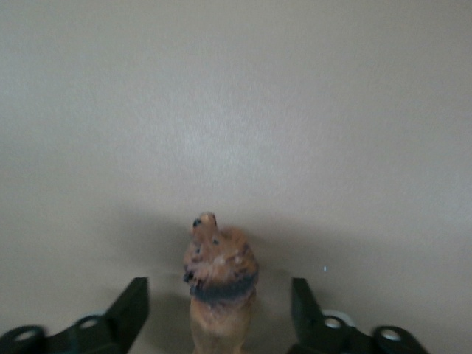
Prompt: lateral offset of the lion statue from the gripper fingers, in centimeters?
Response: 0.3 centimeters right

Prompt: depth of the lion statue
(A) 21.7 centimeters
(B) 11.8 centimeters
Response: B

